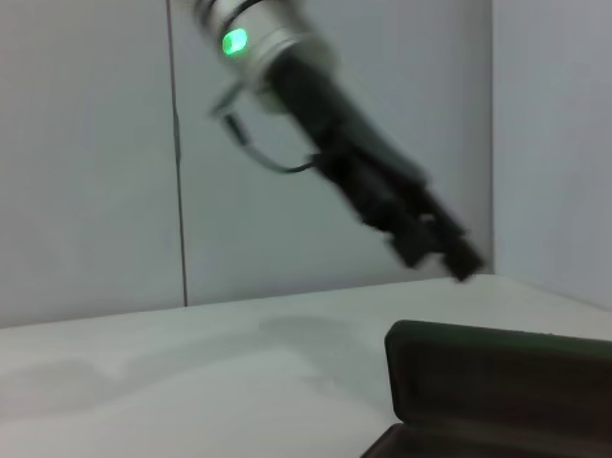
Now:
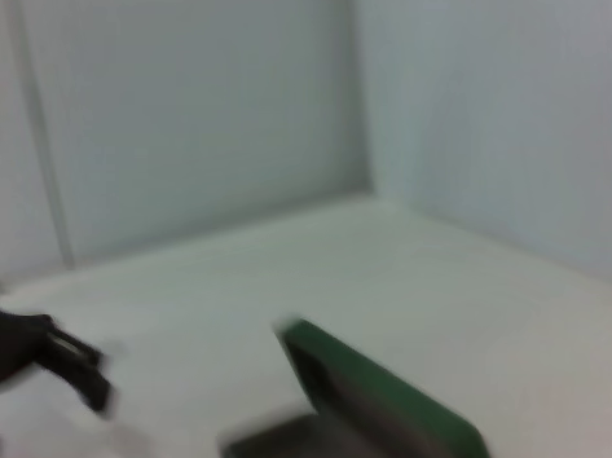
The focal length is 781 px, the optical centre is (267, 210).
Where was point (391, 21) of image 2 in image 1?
[532, 124]
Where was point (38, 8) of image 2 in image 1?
[197, 70]
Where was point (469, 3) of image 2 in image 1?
out of view
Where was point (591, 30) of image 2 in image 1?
out of view
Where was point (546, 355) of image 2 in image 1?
out of view
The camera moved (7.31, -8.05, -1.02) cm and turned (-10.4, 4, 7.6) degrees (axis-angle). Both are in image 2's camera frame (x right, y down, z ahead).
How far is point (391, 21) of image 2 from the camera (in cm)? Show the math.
In image 1: (532, 124)
Lens distortion: small
With the camera's turn undone = (532, 124) rotated by (10.4, -4, -7.6) degrees = (459, -52)
Shift in y = -52 - 21 = -73 px
Pixels from centre = -52 - 210 = -262 px
Depth = (focal length · move down - pixels from centre · move ahead) / shift = (781 · (-8.05) - (-262) · (-1.02)) / (-73) = (-6287.05 - 267.24) / (-73) = -6554.29 / (-73) = 89.8 cm
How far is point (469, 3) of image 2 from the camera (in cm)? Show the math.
In image 1: out of view, so can't triangulate
Estimated depth ≈ 76.3 cm
